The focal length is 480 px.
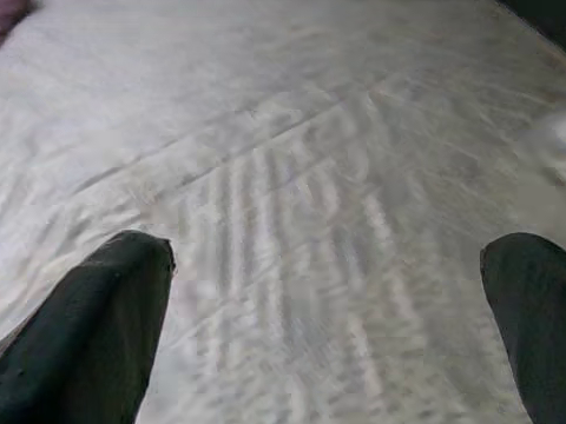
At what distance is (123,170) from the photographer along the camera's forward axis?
665 millimetres

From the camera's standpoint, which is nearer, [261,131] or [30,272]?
[30,272]

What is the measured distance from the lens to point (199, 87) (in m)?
0.85

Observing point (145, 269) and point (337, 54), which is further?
point (337, 54)

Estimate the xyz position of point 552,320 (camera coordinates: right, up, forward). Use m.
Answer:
(0.045, -0.018, 0.079)

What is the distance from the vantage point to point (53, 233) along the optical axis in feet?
1.86

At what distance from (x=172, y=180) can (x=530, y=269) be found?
60.0 centimetres

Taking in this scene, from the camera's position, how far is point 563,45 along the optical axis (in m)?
1.04

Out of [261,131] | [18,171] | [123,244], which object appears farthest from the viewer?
[261,131]

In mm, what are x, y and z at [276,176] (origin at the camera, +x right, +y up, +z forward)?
(-9, 49, 673)

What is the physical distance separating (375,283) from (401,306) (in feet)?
0.13

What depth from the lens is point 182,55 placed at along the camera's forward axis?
0.95 metres

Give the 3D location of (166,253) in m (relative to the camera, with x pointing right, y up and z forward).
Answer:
(-0.023, -0.009, 0.097)

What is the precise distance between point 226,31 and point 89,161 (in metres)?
0.52

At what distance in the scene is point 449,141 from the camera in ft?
2.51

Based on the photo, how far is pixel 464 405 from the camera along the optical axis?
1.397 feet

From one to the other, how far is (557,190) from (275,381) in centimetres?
51.1

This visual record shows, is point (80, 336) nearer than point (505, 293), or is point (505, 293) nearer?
point (80, 336)

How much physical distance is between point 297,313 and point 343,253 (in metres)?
0.10

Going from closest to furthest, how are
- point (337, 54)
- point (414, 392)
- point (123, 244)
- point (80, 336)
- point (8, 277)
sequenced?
point (80, 336), point (123, 244), point (414, 392), point (8, 277), point (337, 54)

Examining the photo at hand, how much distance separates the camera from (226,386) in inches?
16.93

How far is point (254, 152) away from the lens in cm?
71.2

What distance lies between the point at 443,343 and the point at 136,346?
44.8cm
